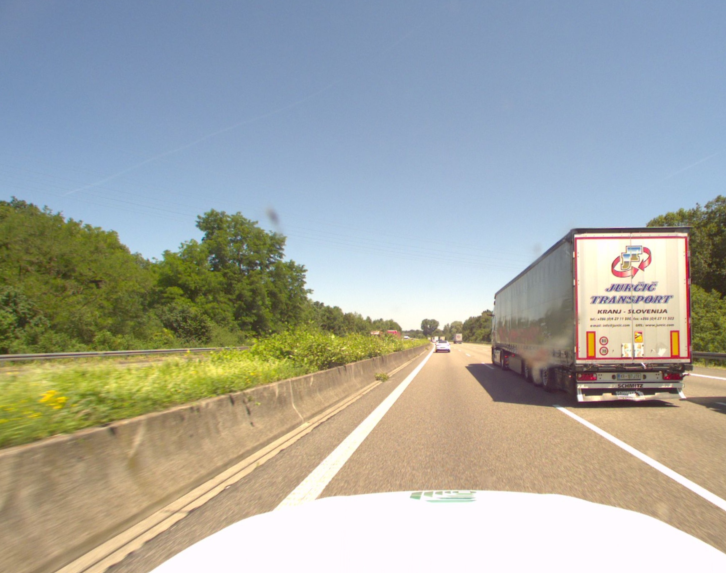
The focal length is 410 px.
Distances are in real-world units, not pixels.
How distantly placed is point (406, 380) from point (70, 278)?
34922mm

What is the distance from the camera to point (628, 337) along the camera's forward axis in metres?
6.86

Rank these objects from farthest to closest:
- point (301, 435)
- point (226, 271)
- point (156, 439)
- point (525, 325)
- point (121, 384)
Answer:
point (226, 271) > point (525, 325) > point (301, 435) > point (121, 384) > point (156, 439)

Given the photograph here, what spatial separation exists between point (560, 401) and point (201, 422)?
24.9ft

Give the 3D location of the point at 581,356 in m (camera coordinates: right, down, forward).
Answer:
(4.40, 1.36, 7.48)

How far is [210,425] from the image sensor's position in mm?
5258

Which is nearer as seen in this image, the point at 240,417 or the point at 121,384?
the point at 121,384

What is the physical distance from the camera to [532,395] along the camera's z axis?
989cm

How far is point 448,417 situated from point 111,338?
3395cm

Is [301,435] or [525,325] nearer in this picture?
[301,435]

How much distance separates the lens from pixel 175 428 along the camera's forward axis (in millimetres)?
4649

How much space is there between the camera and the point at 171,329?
4755 cm

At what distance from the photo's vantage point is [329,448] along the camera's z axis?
567 centimetres

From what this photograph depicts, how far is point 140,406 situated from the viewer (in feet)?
14.5

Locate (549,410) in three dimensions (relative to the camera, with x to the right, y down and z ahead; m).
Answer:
(3.88, 2.52, 7.75)

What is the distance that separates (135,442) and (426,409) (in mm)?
5827

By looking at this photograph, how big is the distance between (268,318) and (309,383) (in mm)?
53106

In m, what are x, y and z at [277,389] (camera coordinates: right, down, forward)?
(-1.41, 1.78, 7.30)

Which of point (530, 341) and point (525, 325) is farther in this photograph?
point (525, 325)

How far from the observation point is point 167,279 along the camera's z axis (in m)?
57.2

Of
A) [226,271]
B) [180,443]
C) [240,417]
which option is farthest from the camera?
[226,271]

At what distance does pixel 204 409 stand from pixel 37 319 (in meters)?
32.1

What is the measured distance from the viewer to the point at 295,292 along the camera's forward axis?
7279 centimetres
